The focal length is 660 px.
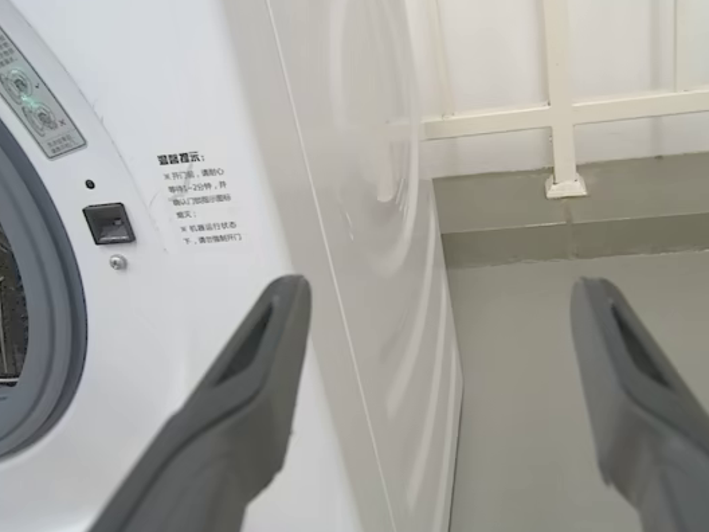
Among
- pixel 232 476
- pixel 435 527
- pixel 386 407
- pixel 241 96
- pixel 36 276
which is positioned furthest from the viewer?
pixel 435 527

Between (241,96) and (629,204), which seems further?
(629,204)

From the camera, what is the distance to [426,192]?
2.262ft

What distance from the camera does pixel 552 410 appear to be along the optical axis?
820 millimetres

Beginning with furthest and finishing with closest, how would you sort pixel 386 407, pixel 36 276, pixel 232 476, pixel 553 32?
pixel 553 32, pixel 386 407, pixel 36 276, pixel 232 476

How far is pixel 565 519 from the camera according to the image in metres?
0.688

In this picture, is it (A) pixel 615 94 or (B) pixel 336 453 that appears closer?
(B) pixel 336 453

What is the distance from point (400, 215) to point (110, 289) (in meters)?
0.257

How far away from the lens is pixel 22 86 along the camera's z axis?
12.67 inches

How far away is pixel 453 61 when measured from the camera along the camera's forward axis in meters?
1.150

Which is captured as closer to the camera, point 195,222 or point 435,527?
point 195,222

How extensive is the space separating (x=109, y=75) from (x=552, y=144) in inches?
37.15

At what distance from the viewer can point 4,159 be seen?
343mm

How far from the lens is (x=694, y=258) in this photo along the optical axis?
1.046 meters

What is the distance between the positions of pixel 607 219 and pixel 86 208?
0.904 metres

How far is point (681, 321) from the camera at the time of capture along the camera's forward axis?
91.8cm

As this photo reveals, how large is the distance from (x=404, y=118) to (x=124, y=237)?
1.074ft

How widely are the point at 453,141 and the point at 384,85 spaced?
708mm

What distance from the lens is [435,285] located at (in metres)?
0.719

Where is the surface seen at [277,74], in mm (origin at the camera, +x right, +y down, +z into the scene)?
(-38, -92, 311)

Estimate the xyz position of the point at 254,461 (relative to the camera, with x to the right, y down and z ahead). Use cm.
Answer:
(-1.2, 2.3, 8.4)

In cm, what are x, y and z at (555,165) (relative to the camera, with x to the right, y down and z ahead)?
(34.5, -17.3, 111.1)

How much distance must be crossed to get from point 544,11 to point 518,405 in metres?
0.606
